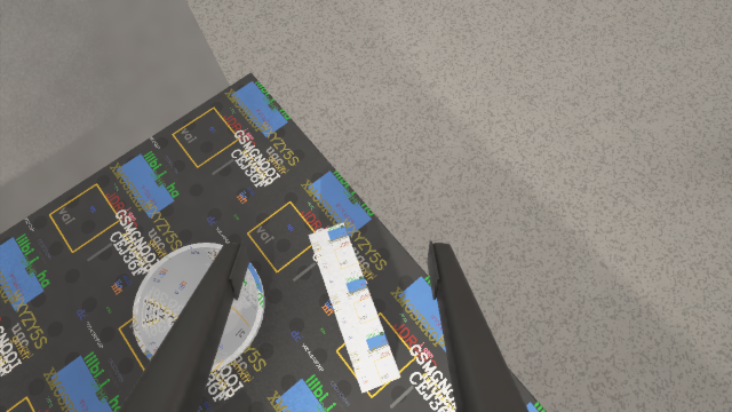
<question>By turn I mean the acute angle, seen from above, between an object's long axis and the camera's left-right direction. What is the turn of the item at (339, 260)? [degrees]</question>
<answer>about 69°</answer>
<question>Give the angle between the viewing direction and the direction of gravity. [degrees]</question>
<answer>about 19°</answer>
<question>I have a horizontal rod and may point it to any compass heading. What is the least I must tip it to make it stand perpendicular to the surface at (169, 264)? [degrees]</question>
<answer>about 13°</answer>
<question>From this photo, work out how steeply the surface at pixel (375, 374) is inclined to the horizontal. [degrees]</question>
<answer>about 0°</answer>
